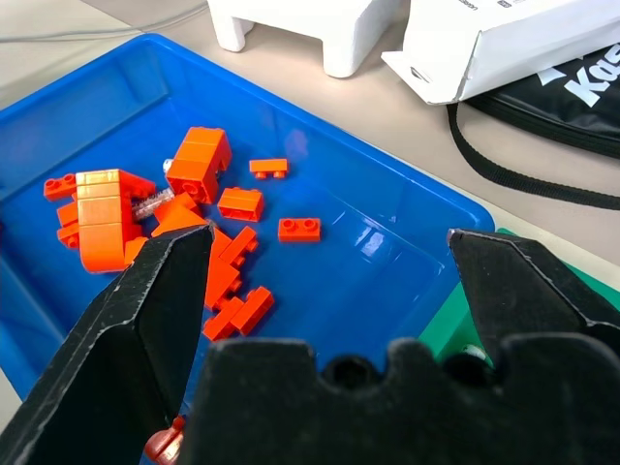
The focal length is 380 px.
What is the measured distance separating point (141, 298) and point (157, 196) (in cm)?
22.2

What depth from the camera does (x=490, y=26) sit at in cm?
24.8

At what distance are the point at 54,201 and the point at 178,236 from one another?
265mm

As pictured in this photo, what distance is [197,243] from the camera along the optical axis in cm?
8.7

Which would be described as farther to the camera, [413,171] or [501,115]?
[501,115]

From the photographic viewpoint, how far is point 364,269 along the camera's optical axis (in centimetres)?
23.9

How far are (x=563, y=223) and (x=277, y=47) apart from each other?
12.02 inches

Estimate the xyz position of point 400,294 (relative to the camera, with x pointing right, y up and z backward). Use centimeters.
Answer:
(5.7, -3.8, -22.7)

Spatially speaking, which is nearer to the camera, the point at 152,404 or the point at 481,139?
the point at 152,404

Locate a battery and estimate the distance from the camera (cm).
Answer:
[148,204], 26.2 cm

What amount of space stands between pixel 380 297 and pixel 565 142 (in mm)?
194

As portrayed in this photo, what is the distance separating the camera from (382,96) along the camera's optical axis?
0.340 metres

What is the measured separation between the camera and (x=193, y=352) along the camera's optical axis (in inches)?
3.21

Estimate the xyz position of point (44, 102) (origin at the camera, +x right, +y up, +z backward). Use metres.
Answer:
(-0.194, 0.096, -0.281)

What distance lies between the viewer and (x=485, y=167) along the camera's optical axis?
0.280m

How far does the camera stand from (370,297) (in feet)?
0.747

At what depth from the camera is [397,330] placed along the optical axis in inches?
8.47

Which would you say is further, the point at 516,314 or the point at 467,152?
the point at 467,152
